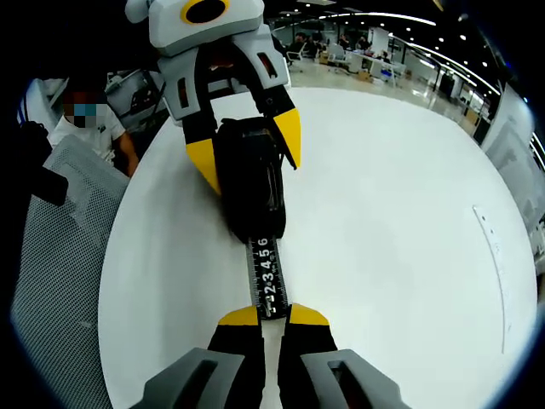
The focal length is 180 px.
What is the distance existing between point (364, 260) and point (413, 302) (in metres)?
0.070

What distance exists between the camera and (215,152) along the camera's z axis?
5.11 inches

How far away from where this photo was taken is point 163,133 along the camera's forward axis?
29.5 centimetres

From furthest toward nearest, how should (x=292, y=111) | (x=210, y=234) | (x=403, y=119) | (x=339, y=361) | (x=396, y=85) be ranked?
(x=396, y=85)
(x=403, y=119)
(x=210, y=234)
(x=292, y=111)
(x=339, y=361)

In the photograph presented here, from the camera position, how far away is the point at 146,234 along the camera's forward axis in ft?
0.541

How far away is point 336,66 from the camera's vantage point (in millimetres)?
2974

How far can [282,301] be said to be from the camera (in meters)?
0.114

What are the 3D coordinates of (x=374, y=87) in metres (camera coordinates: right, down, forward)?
(1.917, -2.458, 2.403)

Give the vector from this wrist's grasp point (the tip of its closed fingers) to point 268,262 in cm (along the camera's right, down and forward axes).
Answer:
(-0.8, -2.7, 0.4)

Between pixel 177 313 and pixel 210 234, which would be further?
pixel 210 234

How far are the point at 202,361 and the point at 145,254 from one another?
15.4 centimetres

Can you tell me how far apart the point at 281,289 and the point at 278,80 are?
15.5 cm

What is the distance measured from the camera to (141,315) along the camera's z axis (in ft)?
0.388

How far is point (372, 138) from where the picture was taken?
240mm

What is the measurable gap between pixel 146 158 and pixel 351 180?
322 millimetres

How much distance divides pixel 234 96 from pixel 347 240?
0.463 metres

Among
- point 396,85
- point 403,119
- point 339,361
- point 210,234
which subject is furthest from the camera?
point 396,85

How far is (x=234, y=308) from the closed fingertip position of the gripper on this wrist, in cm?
3.8

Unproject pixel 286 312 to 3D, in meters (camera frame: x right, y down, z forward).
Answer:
(0.008, 0.066, 0.111)

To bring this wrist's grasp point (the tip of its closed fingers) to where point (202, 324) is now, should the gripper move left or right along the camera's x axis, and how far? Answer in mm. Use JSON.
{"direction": "left", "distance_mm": 63}

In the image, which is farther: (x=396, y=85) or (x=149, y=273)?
(x=396, y=85)

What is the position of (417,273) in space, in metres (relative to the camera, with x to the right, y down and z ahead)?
(0.143, 0.058, 0.131)

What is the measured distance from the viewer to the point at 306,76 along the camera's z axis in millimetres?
2549

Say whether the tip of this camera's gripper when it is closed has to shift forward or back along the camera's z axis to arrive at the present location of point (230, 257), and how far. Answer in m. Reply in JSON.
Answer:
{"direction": "forward", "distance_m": 0.025}

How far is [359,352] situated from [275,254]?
0.363 ft

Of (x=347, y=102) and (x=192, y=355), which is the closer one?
(x=192, y=355)

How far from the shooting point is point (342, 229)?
0.161 metres
